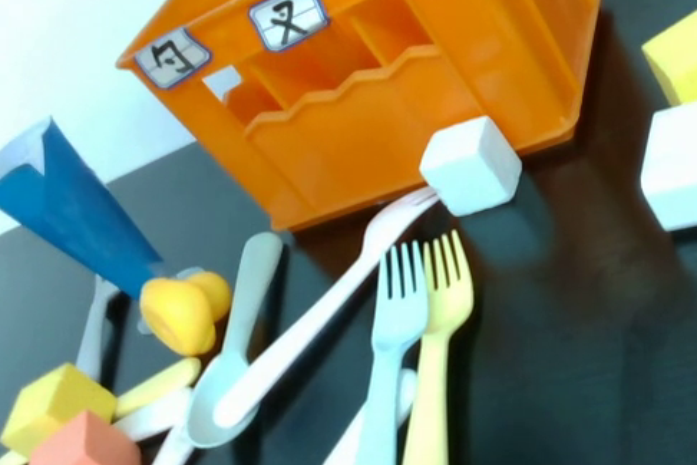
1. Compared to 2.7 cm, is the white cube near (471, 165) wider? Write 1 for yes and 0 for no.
1
